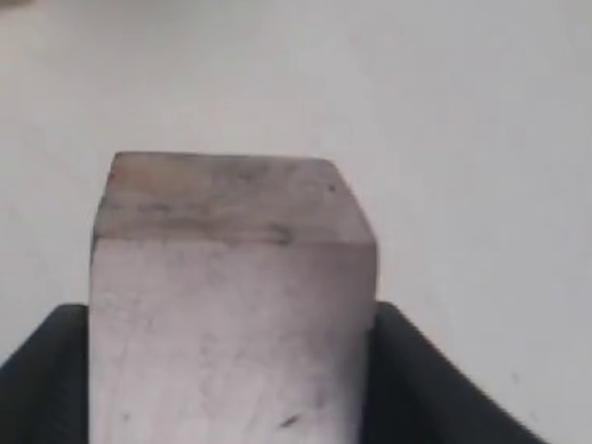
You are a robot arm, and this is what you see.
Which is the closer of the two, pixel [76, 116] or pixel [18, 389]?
Pixel [18, 389]
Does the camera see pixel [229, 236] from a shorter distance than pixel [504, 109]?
Yep
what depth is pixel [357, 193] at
Approx. 19.3 cm
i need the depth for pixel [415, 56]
Approx. 18.4 cm
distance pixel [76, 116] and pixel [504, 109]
Approx. 10.2 cm
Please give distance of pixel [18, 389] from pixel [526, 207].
Approx. 14.4 cm
